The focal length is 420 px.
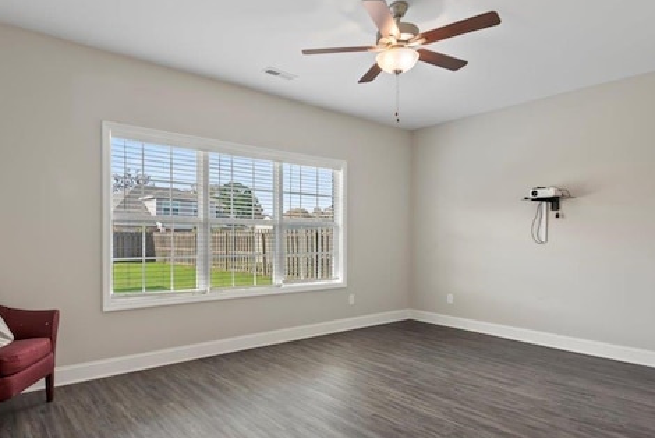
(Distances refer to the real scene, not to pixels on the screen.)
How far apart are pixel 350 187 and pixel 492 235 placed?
1940 mm

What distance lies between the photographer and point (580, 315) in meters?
4.65

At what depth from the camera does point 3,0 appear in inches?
114

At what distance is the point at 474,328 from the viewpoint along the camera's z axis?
5564mm

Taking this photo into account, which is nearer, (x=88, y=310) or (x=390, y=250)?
(x=88, y=310)

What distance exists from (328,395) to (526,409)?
1.45 metres

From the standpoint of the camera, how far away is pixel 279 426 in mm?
2688

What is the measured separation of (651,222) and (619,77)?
58.9 inches

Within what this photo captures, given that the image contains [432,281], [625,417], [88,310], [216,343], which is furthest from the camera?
[432,281]

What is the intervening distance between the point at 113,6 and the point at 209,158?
1.66m

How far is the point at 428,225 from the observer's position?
20.4ft

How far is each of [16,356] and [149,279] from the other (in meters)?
1.50

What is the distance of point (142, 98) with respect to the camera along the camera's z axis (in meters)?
3.88

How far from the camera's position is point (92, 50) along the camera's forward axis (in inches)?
142

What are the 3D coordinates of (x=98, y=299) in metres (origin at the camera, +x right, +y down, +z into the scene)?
(-2.01, 0.70, 3.55)

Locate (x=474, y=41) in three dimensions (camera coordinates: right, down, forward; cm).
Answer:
(120, -146, 355)

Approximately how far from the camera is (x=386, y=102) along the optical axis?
16.7 feet

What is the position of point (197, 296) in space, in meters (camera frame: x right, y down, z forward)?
(-1.33, 0.79, 4.18)

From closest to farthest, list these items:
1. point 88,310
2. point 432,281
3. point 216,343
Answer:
point 88,310, point 216,343, point 432,281

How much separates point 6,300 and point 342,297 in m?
3.64

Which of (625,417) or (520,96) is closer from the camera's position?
(625,417)

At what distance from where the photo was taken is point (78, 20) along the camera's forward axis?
316 cm

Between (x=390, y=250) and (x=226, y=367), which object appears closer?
(x=226, y=367)
